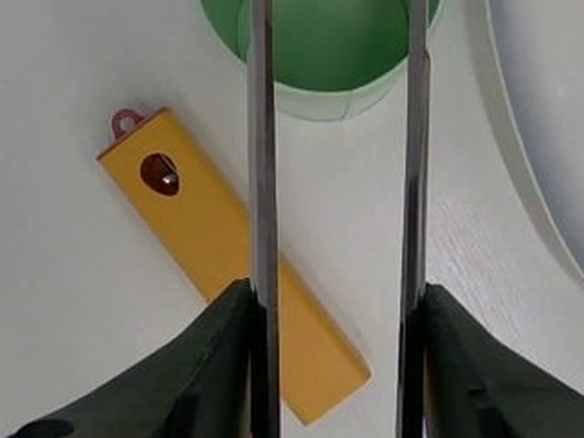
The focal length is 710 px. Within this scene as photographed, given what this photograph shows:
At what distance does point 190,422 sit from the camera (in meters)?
0.080

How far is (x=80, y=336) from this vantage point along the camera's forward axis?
44.8 cm

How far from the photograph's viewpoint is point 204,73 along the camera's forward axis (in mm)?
432

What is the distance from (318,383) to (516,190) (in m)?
0.169

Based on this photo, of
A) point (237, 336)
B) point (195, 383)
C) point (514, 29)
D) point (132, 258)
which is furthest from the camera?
point (132, 258)

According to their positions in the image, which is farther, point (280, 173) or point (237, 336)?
point (280, 173)

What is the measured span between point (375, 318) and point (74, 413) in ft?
1.195

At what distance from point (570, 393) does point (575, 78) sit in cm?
37.0

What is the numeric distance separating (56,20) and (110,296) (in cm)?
17.1

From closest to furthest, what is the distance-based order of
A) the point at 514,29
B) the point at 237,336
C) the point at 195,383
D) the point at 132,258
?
the point at 195,383
the point at 237,336
the point at 514,29
the point at 132,258

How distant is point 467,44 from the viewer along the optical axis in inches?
16.61

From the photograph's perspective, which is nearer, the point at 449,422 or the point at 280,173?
the point at 449,422

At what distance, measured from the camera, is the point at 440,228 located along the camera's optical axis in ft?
1.414

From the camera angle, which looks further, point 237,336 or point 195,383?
point 237,336

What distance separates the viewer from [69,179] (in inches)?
17.39

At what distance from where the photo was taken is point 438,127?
0.427m

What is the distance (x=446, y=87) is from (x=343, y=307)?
0.150m

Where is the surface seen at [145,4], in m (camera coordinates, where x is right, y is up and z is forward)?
(-0.088, 0.130, 0.431)

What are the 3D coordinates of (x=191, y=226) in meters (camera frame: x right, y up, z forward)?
(-0.057, -0.004, 0.413)

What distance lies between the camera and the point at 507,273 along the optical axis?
431 millimetres

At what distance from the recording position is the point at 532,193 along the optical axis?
421 millimetres

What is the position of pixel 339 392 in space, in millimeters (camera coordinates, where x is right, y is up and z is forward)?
(29, -102, 415)

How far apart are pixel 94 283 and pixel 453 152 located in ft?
0.773
